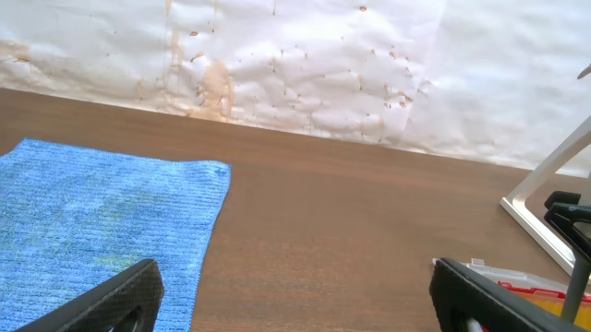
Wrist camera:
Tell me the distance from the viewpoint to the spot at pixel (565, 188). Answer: 23.9 in
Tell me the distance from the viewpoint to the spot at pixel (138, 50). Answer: 22.2 in
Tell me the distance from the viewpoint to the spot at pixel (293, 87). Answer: 23.3 in
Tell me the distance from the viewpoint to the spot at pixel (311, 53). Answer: 22.2 in
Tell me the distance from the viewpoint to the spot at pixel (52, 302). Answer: 9.6 in
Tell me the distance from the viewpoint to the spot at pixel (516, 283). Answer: 13.4 in
